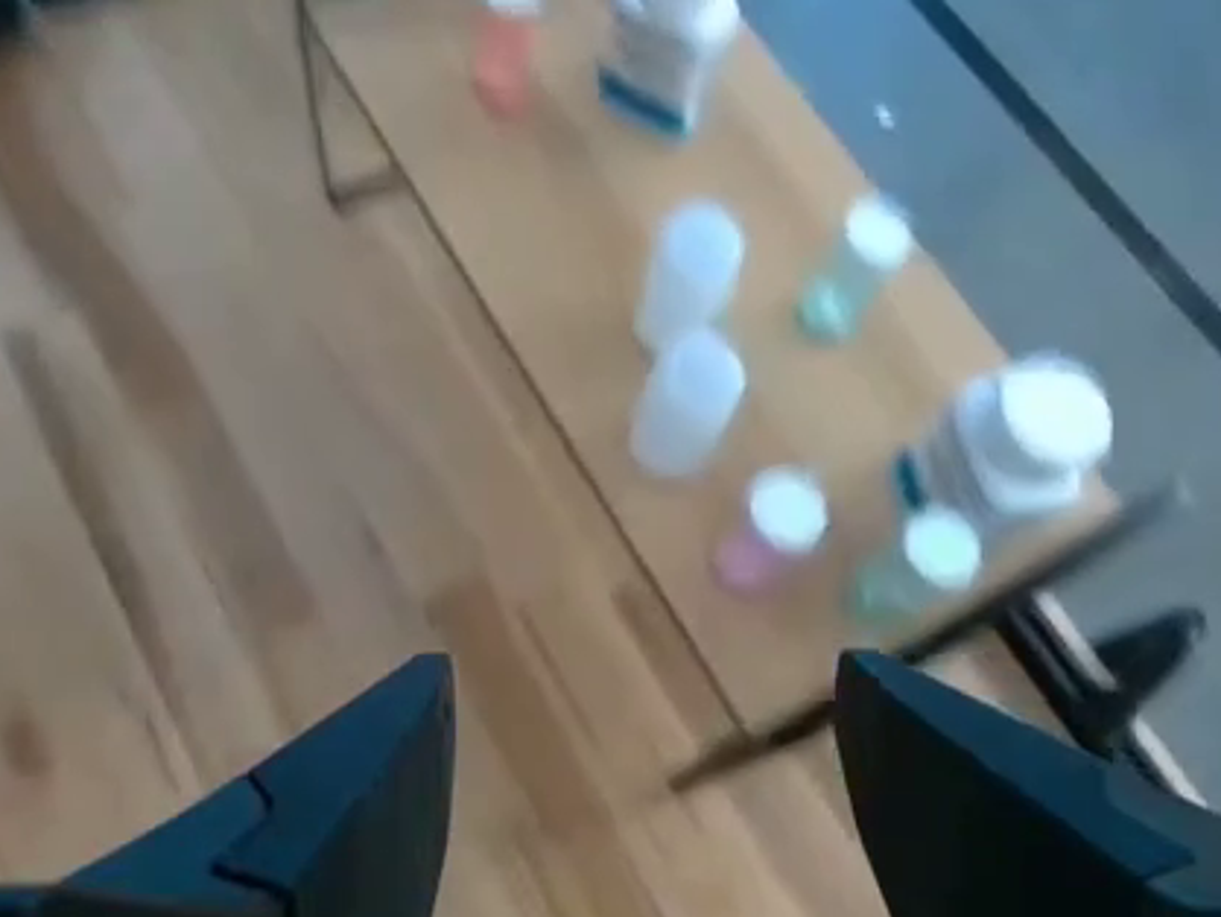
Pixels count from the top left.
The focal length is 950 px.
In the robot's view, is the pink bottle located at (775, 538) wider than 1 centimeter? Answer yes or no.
yes

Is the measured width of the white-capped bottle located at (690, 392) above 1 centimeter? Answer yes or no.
yes

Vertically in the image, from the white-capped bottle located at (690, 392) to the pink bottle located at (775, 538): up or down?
down

